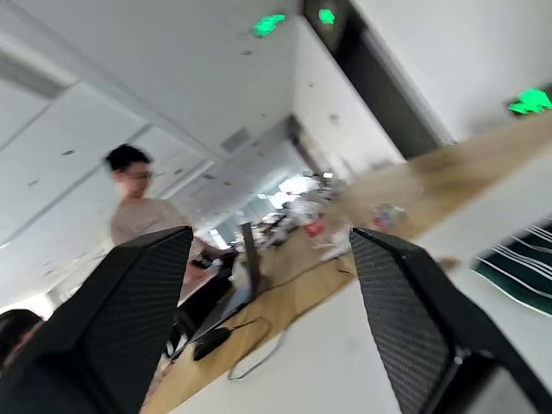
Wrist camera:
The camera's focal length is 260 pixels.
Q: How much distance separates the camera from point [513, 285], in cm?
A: about 22.8 centimeters
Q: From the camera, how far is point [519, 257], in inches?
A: about 9.8 inches
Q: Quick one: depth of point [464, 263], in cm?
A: about 30.9 centimeters
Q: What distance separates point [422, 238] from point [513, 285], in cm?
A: about 20.6 centimeters
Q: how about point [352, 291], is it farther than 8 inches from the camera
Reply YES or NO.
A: YES
